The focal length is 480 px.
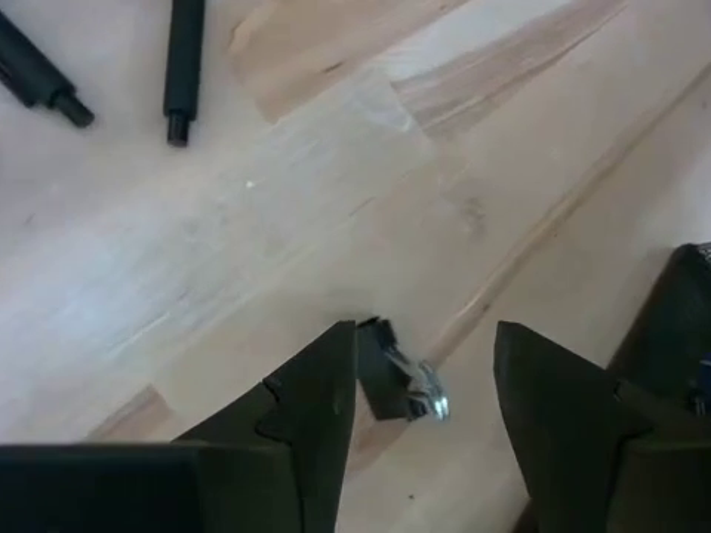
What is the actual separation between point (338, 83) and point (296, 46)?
1.9 cm

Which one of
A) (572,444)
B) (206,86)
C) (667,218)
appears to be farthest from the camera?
(667,218)

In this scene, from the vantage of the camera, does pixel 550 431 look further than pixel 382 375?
No

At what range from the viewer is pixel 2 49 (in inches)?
5.33

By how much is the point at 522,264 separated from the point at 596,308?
1.65 inches

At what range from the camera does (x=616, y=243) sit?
0.21 meters

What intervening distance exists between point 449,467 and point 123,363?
4.41 inches

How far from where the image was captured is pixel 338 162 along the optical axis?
171mm

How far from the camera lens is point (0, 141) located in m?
0.14

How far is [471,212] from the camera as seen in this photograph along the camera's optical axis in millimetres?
186

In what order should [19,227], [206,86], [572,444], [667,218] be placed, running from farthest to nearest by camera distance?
1. [667,218]
2. [206,86]
3. [19,227]
4. [572,444]

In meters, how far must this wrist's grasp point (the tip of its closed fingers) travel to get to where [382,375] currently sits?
0.05

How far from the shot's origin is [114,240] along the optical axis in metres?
0.14

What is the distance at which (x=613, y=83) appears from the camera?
22.3cm

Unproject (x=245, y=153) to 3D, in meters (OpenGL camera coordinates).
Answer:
(-0.036, 0.037, -0.161)

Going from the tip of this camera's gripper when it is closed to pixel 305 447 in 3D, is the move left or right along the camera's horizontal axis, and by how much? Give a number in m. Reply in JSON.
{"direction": "left", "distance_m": 0.024}

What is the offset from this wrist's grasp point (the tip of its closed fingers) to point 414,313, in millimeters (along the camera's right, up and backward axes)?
(3, 1, -64)

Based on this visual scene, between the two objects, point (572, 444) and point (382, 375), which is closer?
point (572, 444)

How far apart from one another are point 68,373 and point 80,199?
0.162 ft

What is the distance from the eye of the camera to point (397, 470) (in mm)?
163

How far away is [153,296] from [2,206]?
0.05 metres

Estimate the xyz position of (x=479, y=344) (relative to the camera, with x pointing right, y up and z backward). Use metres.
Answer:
(0.047, -0.029, -0.179)

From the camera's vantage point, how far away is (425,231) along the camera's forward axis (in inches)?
7.03

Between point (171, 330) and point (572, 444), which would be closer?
point (572, 444)

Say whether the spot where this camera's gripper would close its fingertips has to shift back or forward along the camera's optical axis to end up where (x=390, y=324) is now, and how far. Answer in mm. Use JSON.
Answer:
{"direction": "forward", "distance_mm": 48}

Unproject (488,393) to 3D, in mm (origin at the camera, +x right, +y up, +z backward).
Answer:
(50, -48, -178)

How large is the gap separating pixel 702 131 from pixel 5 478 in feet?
1.00
